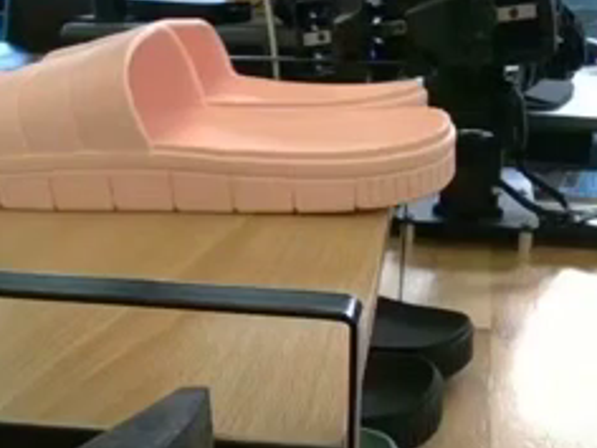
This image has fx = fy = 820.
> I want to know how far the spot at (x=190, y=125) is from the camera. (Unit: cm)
About 36.5cm.
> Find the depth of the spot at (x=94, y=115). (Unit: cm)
About 33.5cm.
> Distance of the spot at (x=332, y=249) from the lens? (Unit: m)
About 0.301m.
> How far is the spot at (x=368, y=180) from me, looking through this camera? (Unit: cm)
About 33.2cm.
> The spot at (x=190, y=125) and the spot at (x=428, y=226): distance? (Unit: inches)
About 16.7in.
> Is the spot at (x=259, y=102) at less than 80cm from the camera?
Yes.
